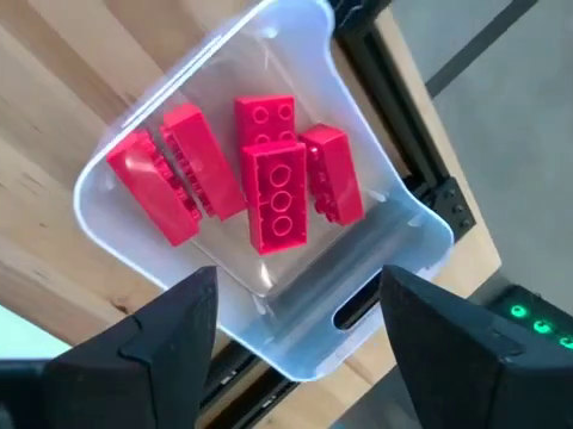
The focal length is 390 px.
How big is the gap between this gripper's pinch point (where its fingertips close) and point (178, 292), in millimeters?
38

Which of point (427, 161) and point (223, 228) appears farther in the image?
point (427, 161)

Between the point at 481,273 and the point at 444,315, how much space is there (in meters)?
0.394

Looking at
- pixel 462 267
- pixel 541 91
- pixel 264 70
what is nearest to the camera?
pixel 264 70

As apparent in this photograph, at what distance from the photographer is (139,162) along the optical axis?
0.652 feet

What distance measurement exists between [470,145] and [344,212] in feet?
5.069

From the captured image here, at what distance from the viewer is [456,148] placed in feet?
5.205

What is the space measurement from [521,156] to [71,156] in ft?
6.447

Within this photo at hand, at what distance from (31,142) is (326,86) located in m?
0.167

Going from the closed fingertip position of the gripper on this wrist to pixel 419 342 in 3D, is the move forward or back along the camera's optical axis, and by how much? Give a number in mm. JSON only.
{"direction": "back", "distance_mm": 24}

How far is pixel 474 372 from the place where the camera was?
2.66 inches

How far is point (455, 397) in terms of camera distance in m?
0.073

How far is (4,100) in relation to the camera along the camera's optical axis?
0.630ft

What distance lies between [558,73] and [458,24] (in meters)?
0.626

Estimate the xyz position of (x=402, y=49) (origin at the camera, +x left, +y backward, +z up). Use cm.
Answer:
(-8.2, -27.9, 11.7)

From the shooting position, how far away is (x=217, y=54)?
0.742 ft

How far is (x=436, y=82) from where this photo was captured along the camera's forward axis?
1421 mm

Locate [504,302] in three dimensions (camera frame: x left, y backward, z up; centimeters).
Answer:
(-115.3, -210.6, -46.7)

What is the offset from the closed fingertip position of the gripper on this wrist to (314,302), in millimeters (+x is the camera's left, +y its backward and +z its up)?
(-16, -196, -50)

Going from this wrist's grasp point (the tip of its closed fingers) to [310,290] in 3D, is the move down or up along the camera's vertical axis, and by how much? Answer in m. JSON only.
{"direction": "down", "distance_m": 0.042}

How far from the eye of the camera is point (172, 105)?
226mm

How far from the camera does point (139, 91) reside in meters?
0.217

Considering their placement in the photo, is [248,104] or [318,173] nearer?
[248,104]

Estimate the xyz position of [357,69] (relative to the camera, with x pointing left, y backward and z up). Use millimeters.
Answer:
(-48, -266, 99)

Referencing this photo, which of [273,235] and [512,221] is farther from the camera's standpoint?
[512,221]

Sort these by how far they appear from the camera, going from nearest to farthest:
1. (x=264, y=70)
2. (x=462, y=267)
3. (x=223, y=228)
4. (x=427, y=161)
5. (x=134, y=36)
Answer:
1. (x=134, y=36)
2. (x=264, y=70)
3. (x=223, y=228)
4. (x=427, y=161)
5. (x=462, y=267)

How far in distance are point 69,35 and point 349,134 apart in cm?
17.0
